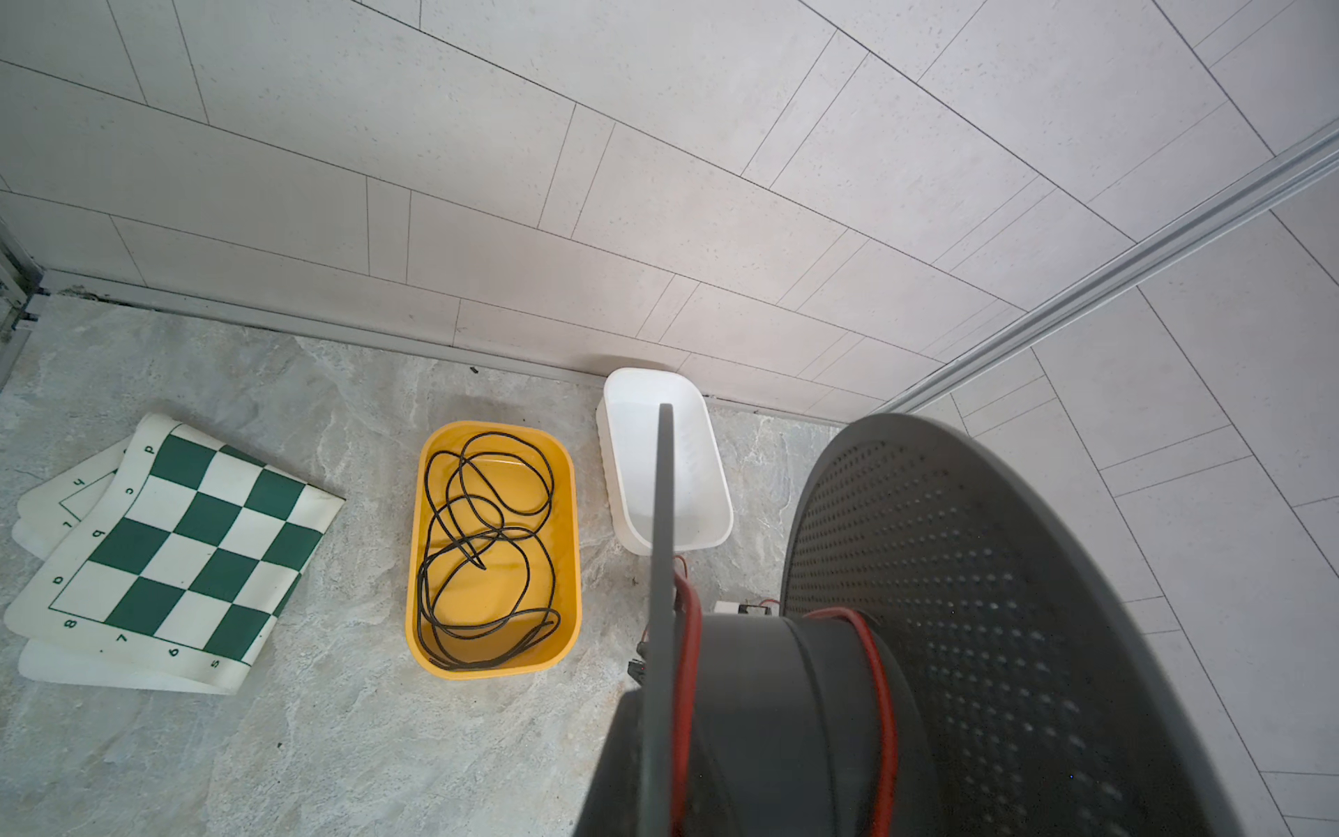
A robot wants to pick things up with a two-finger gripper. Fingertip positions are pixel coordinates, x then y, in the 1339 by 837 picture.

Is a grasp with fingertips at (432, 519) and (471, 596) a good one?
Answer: No

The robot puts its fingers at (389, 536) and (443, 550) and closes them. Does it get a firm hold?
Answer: Yes

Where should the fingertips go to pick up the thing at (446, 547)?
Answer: [[404, 559], [494, 555]]

